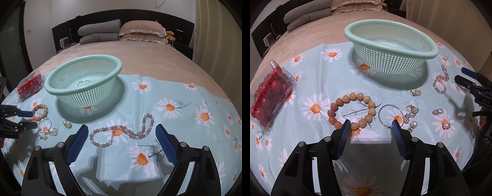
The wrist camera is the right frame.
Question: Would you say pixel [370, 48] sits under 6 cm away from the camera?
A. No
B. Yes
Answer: A. No

